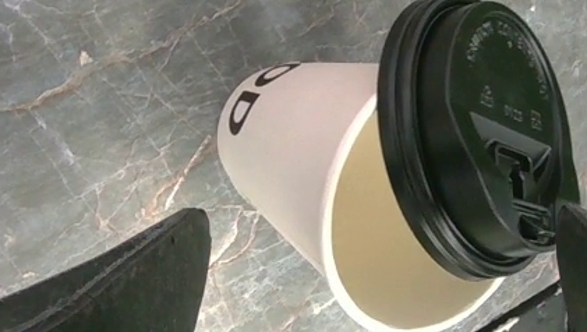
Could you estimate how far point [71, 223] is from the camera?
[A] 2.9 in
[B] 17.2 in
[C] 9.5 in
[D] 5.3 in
C
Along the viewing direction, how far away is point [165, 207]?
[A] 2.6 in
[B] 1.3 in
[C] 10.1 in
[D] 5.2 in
C
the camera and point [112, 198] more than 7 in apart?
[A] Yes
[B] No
A
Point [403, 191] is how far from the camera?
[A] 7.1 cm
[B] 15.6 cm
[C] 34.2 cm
B
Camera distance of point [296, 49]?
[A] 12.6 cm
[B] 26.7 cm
B
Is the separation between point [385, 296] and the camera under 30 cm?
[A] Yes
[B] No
A
